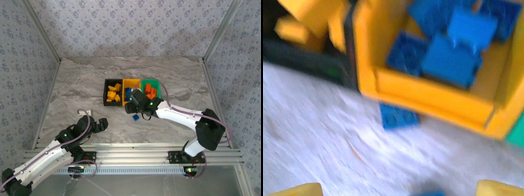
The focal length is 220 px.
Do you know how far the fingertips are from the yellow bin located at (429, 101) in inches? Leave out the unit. 3.5
